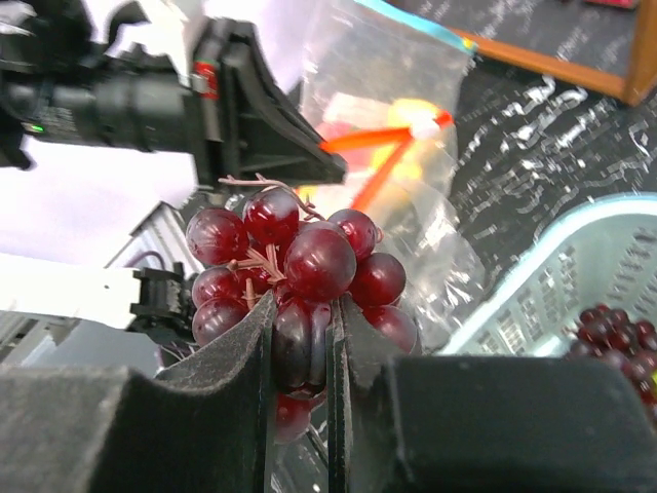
**Let me know the depth of the surface at (181, 455).
[1] 3.9 centimetres [2] 2.2 centimetres**
1

**Let me know the depth of the surface at (327, 264).
[1] 11.2 centimetres [2] 7.7 centimetres**
1

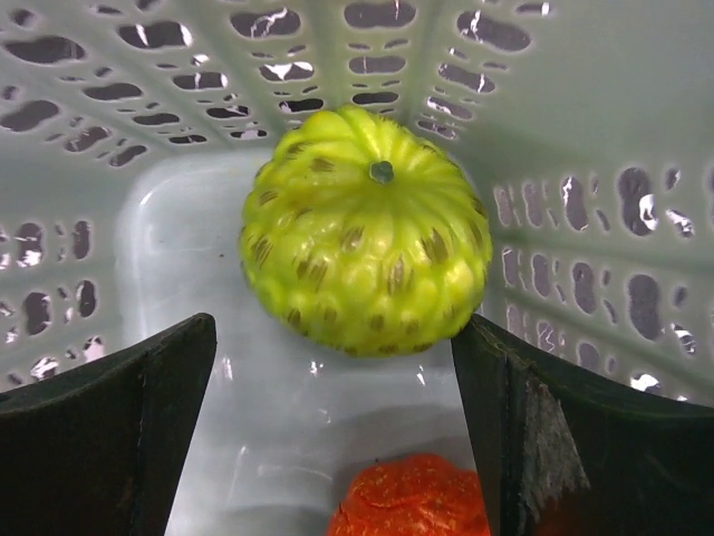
**Let me know the depth of the surface at (503, 421).
[1] 10.3 centimetres [2] 14.8 centimetres**
1

**Let me know the depth of the surface at (278, 417).
[1] 19.3 centimetres [2] 32.3 centimetres**
1

